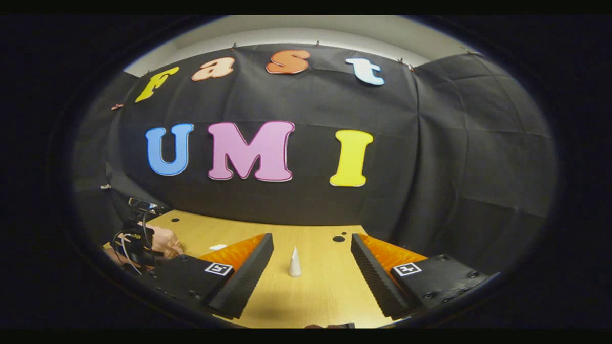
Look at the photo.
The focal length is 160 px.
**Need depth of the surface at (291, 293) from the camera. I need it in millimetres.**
Seen from the camera, the surface at (291, 293) lies at a depth of 303 mm.

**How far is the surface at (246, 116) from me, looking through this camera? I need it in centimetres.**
Relative to the camera, the surface at (246, 116) sits at a depth of 55.3 cm.

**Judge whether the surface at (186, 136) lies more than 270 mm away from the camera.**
Yes

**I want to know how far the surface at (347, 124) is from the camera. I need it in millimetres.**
Relative to the camera, the surface at (347, 124) sits at a depth of 597 mm.

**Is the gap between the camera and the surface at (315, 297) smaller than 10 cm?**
No

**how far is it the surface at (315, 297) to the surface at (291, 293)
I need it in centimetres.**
The distance from the surface at (315, 297) to the surface at (291, 293) is 7.2 cm.

